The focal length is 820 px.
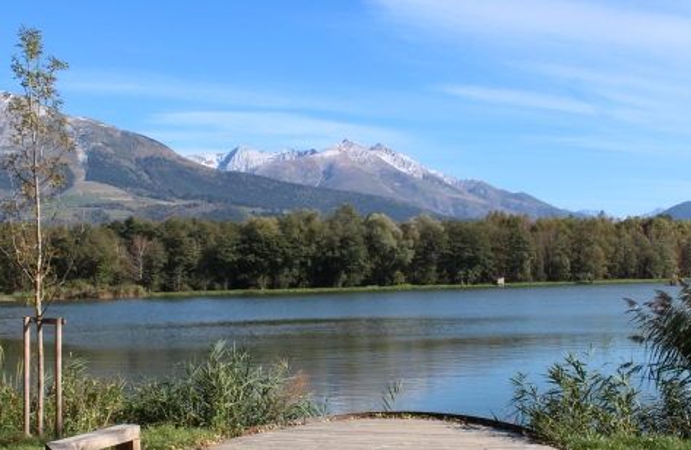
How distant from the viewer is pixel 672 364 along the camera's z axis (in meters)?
12.5

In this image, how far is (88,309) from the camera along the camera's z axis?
61.2 m

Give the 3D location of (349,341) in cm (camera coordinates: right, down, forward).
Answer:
(16, 443, 3104)

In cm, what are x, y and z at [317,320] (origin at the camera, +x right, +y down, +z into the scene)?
(-146, 503, 4277)

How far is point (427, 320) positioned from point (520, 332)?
9.35 meters

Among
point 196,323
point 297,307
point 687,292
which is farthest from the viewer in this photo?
point 297,307

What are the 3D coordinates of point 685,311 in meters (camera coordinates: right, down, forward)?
(5.34, 1.37, 12.95)

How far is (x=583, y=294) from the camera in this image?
62.6 m

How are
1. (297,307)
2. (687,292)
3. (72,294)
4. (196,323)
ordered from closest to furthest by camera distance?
1. (687,292)
2. (196,323)
3. (297,307)
4. (72,294)

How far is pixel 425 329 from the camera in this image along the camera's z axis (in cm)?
3562

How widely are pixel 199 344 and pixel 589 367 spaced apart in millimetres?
16489

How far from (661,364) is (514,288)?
6627 cm

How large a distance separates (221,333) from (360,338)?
7667 mm

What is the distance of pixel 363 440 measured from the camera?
9.01 m

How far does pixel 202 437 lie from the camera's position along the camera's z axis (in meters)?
9.00

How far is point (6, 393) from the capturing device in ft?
34.7

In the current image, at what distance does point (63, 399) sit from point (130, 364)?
14.5m

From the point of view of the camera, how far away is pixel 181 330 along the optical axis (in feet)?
128

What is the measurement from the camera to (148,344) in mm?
32238

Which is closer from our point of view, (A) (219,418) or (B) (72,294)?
(A) (219,418)

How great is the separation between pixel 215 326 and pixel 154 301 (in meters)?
30.3

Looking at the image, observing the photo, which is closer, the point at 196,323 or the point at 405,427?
the point at 405,427

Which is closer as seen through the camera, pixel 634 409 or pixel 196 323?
pixel 634 409
